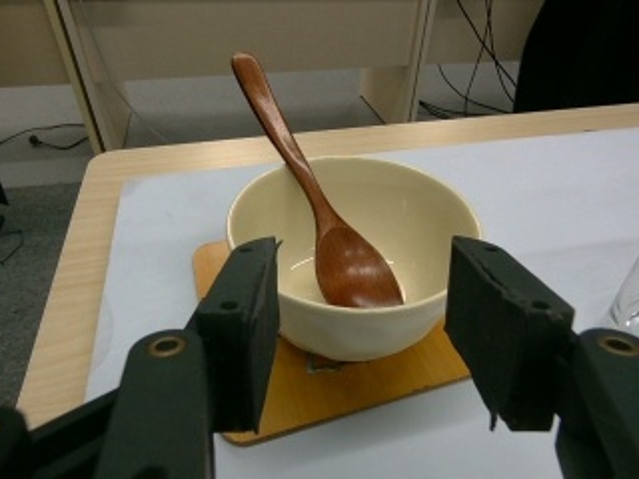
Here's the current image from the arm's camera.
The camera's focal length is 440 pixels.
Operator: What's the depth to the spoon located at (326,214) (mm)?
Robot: I'd estimate 233 mm.
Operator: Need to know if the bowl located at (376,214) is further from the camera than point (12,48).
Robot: no
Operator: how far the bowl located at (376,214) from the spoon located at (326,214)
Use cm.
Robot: Roughly 4.1 cm.
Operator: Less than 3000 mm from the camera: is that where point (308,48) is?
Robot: yes
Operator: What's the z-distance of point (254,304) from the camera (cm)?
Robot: The depth is 7.8 cm.
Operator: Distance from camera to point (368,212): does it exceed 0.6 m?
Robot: no
